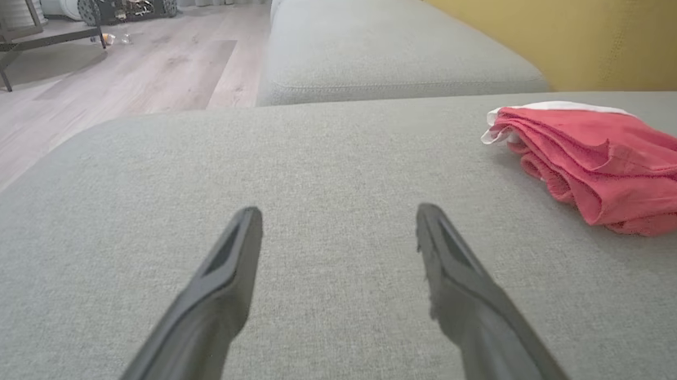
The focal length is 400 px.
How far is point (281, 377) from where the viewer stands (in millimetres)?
217

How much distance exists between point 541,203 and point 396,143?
0.147 metres

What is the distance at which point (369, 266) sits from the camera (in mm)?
272

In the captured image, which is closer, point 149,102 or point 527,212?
point 527,212

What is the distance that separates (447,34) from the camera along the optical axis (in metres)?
0.897

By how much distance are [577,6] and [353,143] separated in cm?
61.3

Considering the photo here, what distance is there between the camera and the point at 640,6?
0.632 metres

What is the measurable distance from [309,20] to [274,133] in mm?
703

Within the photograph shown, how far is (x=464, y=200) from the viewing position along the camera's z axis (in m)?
0.323

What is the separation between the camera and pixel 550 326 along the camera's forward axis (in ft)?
0.780

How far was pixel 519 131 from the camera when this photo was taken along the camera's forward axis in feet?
1.107

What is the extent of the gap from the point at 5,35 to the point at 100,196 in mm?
3093

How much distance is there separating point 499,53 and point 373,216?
677 mm

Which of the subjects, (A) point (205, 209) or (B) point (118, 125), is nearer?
(A) point (205, 209)

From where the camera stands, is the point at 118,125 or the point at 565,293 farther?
the point at 118,125

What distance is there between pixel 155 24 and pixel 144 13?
23.2 cm

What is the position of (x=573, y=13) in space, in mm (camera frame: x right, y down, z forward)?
(443, -334, 737)

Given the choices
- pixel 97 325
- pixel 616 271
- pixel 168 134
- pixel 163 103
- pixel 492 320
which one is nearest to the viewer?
pixel 492 320

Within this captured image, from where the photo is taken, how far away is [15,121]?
139.7 cm

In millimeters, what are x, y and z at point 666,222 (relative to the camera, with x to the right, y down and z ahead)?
(235, 23, 280)

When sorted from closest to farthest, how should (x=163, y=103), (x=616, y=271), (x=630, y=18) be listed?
(x=616, y=271) → (x=630, y=18) → (x=163, y=103)

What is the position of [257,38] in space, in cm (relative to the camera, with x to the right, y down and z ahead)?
(-49.5, -93.0, 242.2)

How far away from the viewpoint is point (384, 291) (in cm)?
25.6
